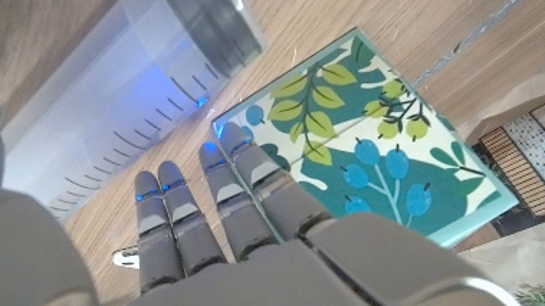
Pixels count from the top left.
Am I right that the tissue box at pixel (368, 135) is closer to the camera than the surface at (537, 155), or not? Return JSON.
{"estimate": true}
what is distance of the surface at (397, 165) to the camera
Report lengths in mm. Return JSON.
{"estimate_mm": 189}
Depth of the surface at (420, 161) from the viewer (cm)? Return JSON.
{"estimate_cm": 19}
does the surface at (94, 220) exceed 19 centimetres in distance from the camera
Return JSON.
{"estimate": true}
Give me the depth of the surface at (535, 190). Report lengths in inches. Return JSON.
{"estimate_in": 20}
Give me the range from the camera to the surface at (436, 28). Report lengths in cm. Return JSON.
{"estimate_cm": 29}
